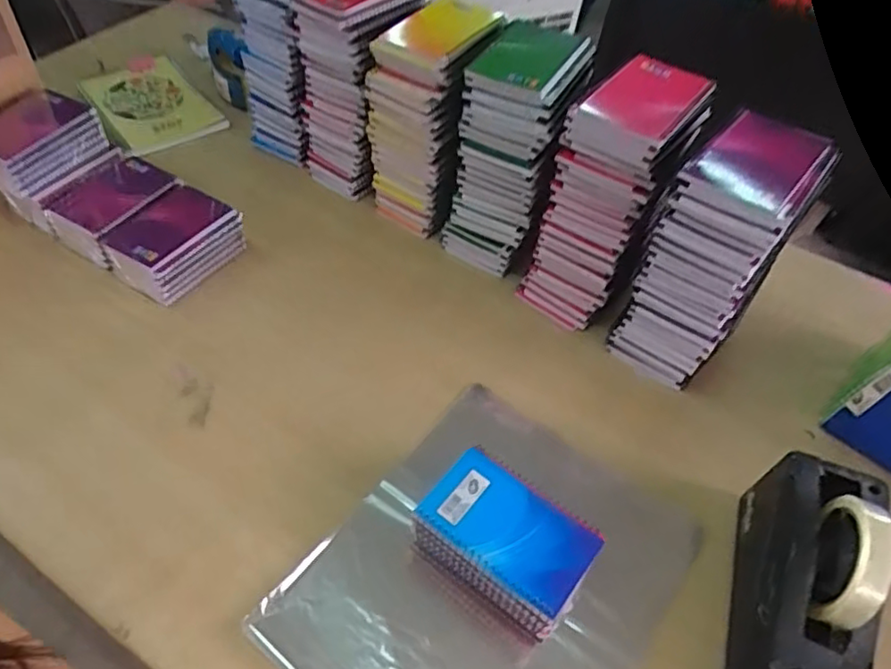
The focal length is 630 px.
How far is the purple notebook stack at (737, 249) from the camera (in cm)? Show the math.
Edge pixels: (789, 125), (634, 368)
Actual span ≈ 27.9 cm
Apparent span = √((789 − 634)² + (368 − 125)²) = 288 px
Distance from the camera = focal length × actual span / apparent span = 630 × 27.9 / 288 = 61.0 cm
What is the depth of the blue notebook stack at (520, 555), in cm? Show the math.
Edge pixels: (427, 492), (572, 604)
Actual span ≈ 15.0 cm
Apparent span = √((572 − 427)² + (604 − 492)²) = 183 px
Distance from the camera = focal length × actual span / apparent span = 630 × 15.0 / 183 = 51.6 cm
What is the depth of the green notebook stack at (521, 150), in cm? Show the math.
Edge pixels: (545, 26), (457, 258)
Actual span ≈ 28.0 cm
Apparent span = √((545 − 457)² + (258 − 26)²) = 248 px
Distance from the camera = focal length × actual span / apparent span = 630 × 28.0 / 248 = 71.1 cm
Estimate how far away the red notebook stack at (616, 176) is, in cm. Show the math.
Edge pixels: (666, 63), (535, 308)
Actual span ≈ 29.9 cm
Apparent span = √((666 − 535)² + (308 − 63)²) = 278 px
Distance from the camera = focal length × actual span / apparent span = 630 × 29.9 / 278 = 67.8 cm
